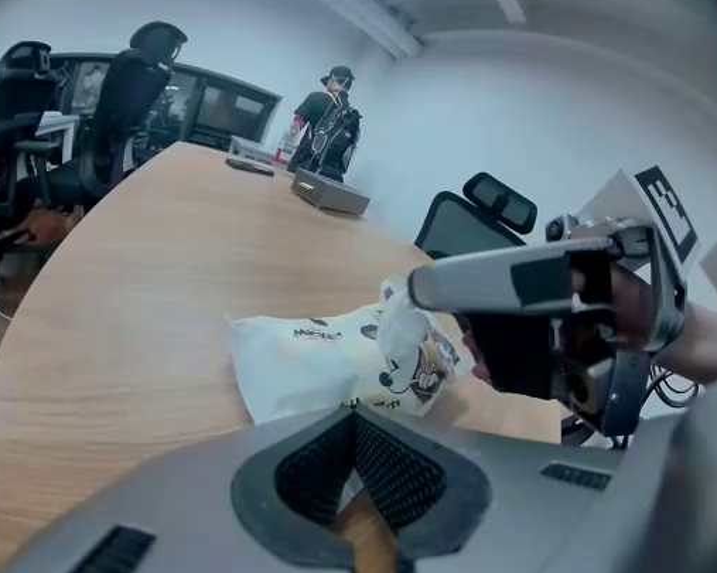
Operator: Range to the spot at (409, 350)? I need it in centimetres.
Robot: 12.4 centimetres
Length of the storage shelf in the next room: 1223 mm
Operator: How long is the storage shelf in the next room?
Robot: The storage shelf in the next room is 1223 mm long.
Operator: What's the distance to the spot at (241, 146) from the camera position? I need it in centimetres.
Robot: 138.2 centimetres
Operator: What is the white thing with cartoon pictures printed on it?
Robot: It is a plastic bag or soft package.
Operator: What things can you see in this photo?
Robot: I can see a wooden table, a white printed bag, grippers, a box, a bottle, office chairs, monitors and a person wearing a backpack.
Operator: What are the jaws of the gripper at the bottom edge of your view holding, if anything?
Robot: nothing
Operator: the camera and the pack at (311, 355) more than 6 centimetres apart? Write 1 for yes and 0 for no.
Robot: 1
